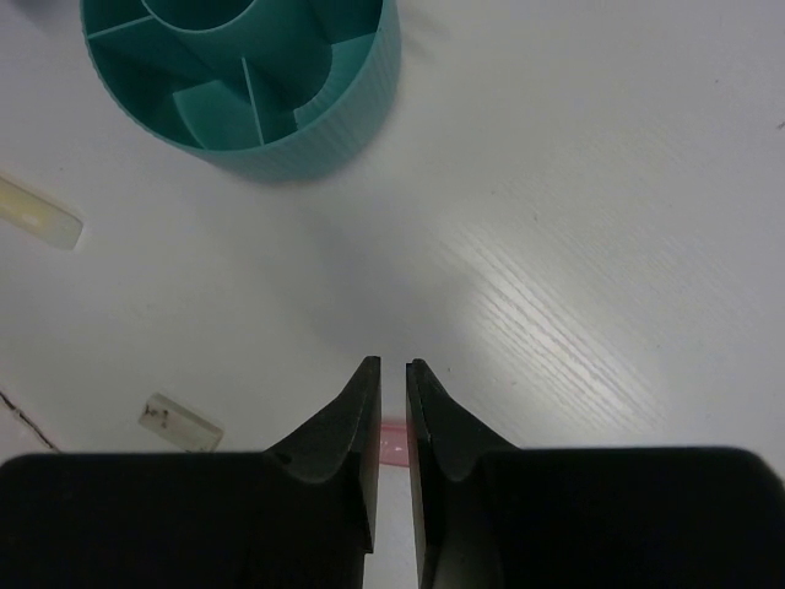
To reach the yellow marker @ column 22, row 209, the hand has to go left.
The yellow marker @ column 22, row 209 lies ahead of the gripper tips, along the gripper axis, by 186 mm.
